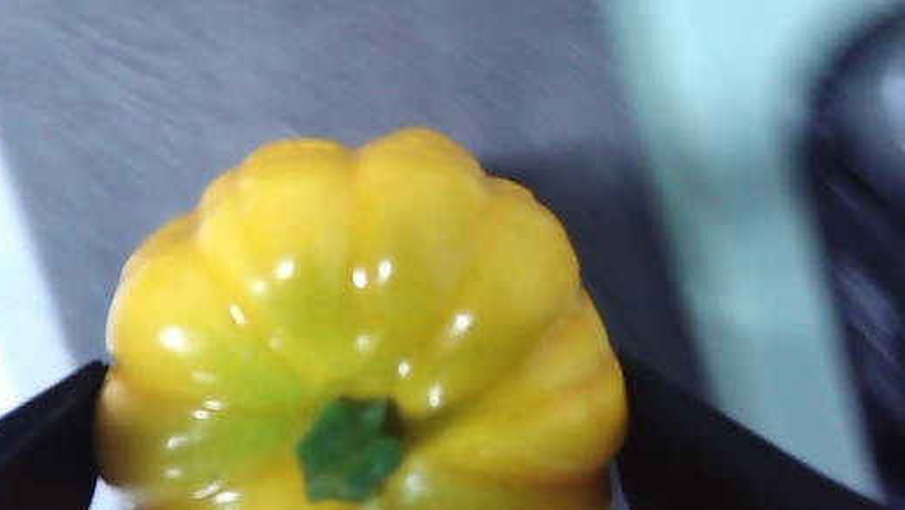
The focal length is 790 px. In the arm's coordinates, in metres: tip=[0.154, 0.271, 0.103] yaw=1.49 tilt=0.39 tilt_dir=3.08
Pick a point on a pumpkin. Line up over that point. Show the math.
Pumpkin: pixel (362, 375)
Where the gripper would land: (362, 384)
Error right in the picture ≈ -0.001 m
Error up in the picture ≈ 0.007 m
Picture right, in the arm's axes = (cos(yaw), sin(yaw)) = (cos(1.49), sin(1.49)) = (0.081, 0.997)
Picture up, in the arm's axes = (-sin(yaw), cos(yaw)) = (-0.997, 0.081)
Move = error right × picture right + error up × picture up = -0.001 × (0.081, 0.997) + 0.007 × (-0.997, 0.081) = (-0.007, 0.000) m
Goal = tip + move = (0.154, 0.271) + (-0.007, 0.000) = (0.147, 0.271) m
Length of the move = √((-0.007)² + 0.000²) = 0.007 m
Lined up to begin with (within 0.02 m)? 0.007 < 0.02, so yes
